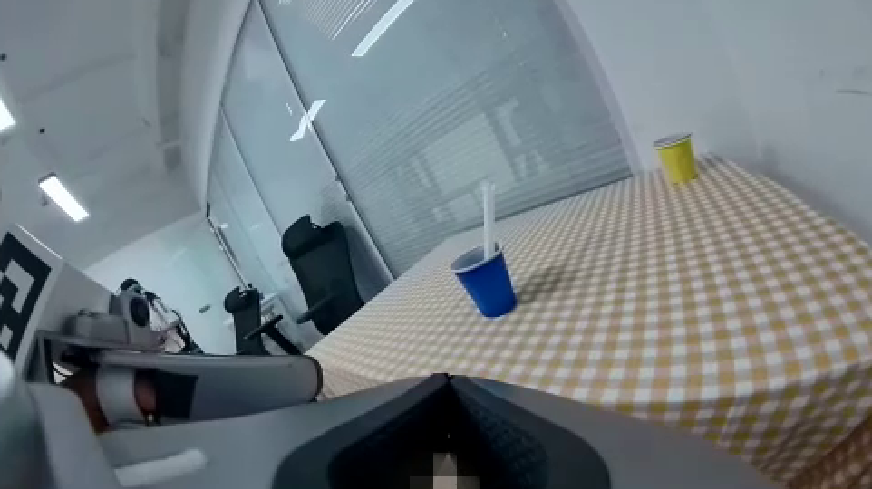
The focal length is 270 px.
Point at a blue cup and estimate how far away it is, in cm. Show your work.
Position in the image: (484, 279)
Endpoints: (467, 291), (508, 271)
Apparent size = sqrt((508 - 467)**2 + (291 - 271)**2) = 46 px
Physical size ~ 5.3 cm
Depth = focal length * physical size / apparent size = 270 * 5.3 / 46 = 31.1 cm
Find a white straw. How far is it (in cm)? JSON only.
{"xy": [484, 189], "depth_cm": 34.4}
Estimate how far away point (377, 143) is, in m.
0.995
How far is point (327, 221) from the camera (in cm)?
141.6
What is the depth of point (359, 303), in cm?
132.0
